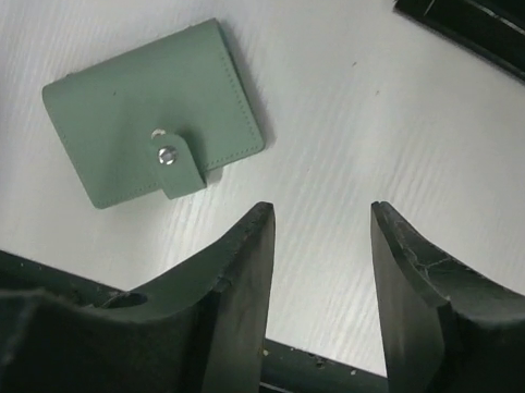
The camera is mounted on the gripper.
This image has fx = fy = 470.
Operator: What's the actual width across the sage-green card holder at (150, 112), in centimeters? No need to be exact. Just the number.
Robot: 10
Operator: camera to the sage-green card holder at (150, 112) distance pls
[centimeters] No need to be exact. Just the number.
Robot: 25
